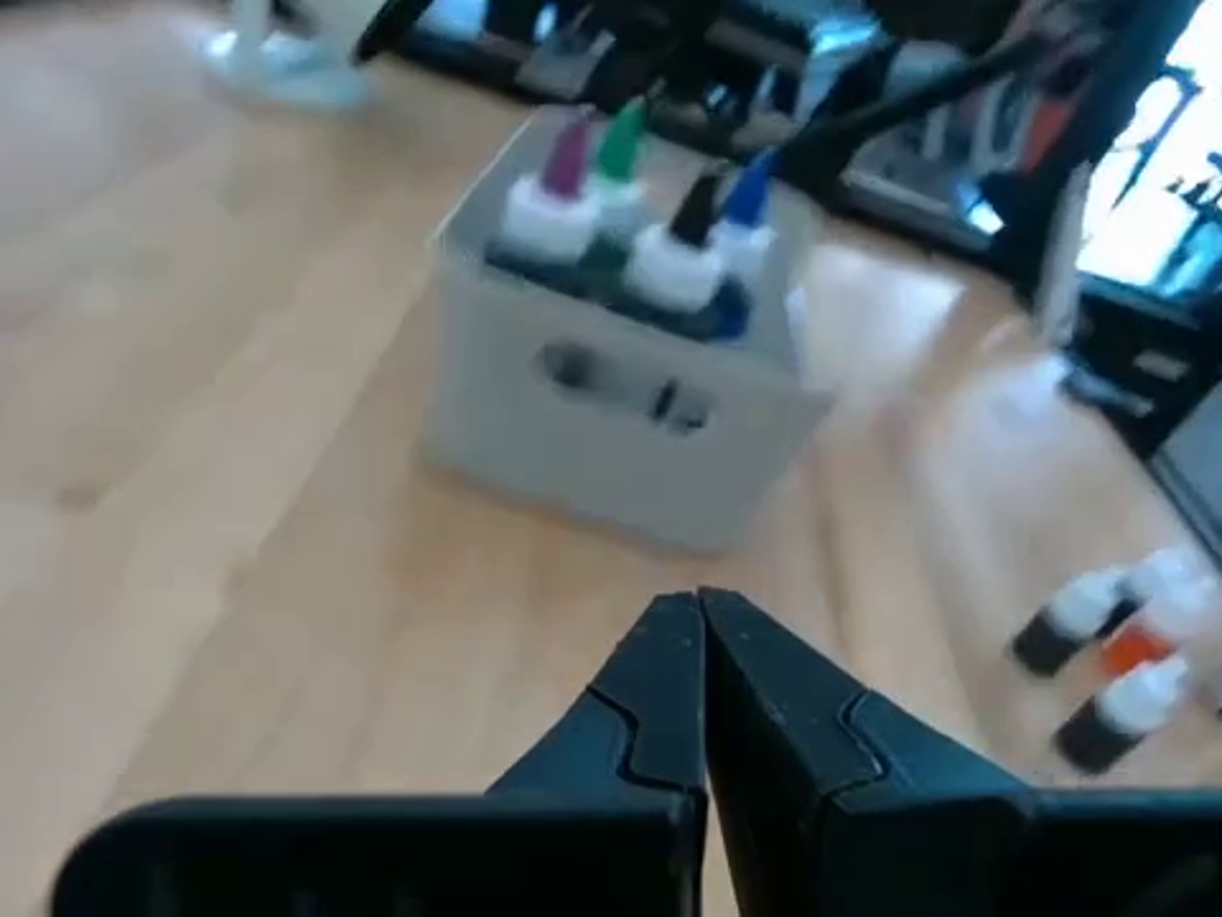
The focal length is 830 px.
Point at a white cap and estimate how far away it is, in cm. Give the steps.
Position in the image: (1141, 699)
Edges: (1115, 725), (1182, 658)
Size in the image = sqrt((1182 - 1115)**2 + (725 - 658)**2) = 95 px
Real size ~ 3.0 cm
Depth = focal length * real size / size in the image = 830 * 3.0 / 95 = 26.2 cm
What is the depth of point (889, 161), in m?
0.730
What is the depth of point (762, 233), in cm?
27.2
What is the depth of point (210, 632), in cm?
21.7
